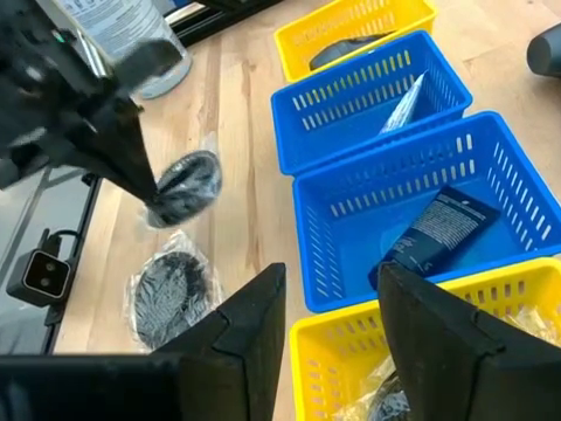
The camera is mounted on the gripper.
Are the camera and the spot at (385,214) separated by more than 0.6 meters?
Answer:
No.
